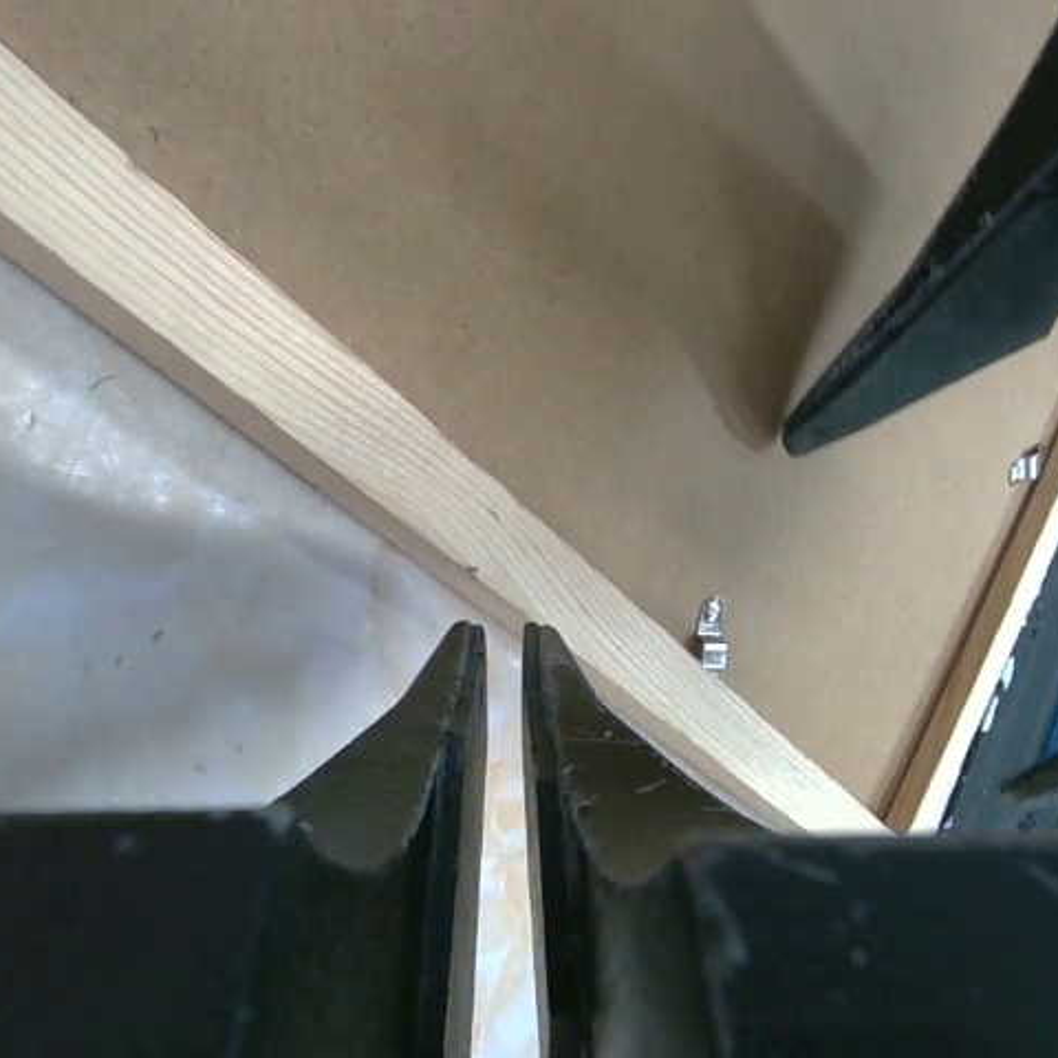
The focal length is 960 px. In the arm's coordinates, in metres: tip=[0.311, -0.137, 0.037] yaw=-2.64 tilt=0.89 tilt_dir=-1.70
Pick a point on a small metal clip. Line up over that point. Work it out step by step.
Small metal clip: at (713, 651)
Going straight down, the gripper lands at: (415, 613)
Error right in the image ≈ 0.070 m
Error up in the image ≈ -0.019 m
Image right, in the arm's axes = (cos(yaw), sin(yaw)) = (cos(-2.64), sin(-2.64)) = (-0.877, -0.481)
Image up, in the arm's axes = (-sin(yaw), cos(yaw)) = (0.481, -0.877)
Move = error right × image right + error up × image up = 0.070 × (-0.877, -0.481) + (-0.019) × (0.481, -0.877) = (-0.071, -0.017) m
Target = tip + move = (0.311, -0.137) + (-0.071, -0.017) = (0.240, -0.154) m
Length of the move = √((-0.071)² + (-0.017)²) = 0.073 m
Lined up to begin with (within 0.02 m)? 0.073 ≥ 0.02, so no
